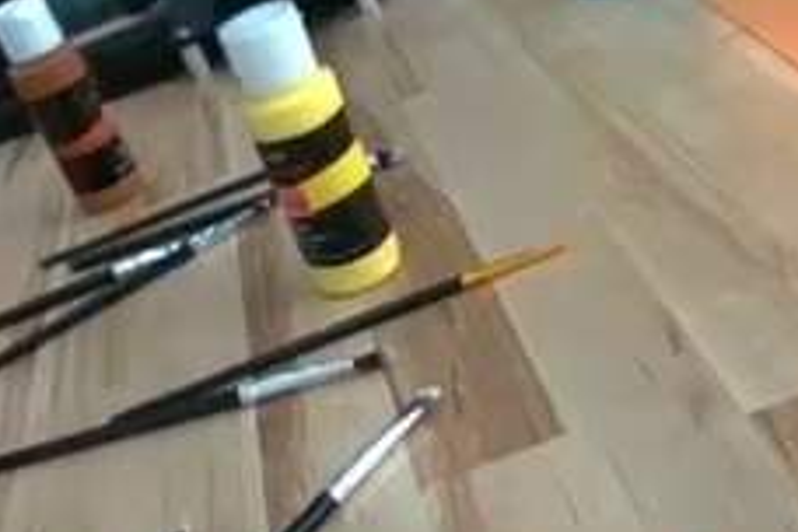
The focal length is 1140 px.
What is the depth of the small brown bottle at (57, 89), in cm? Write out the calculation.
Physical size ≈ 10.1 cm
Endpoints: (14, 2), (117, 209)
Size in the image = sqrt((117 - 14)^2 + (209 - 2)^2) = 231 px
Depth = focal length * physical size / size in the image = 1140 * 10.1 / 231 = 49.8 cm
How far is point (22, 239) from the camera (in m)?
0.56
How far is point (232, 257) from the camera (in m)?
0.47
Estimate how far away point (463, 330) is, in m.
0.37
